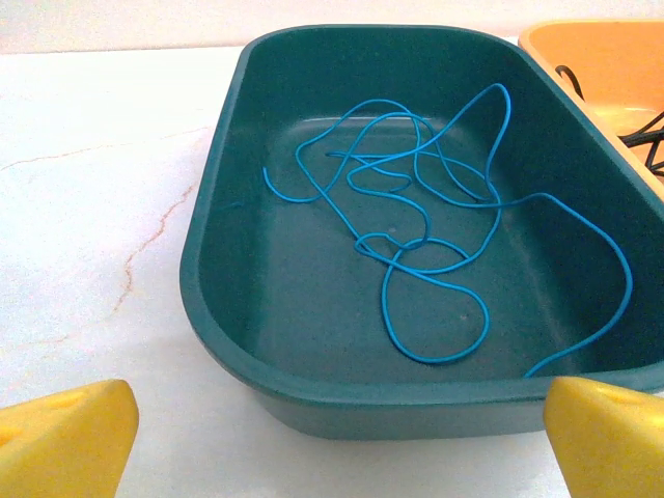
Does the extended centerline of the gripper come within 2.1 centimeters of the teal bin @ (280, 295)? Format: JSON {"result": false}
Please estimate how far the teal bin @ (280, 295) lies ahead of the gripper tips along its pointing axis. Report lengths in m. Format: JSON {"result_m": 0.093}
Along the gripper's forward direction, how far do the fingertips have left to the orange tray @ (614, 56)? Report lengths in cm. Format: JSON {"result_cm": 25.0}
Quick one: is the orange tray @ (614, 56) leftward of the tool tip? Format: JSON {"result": false}
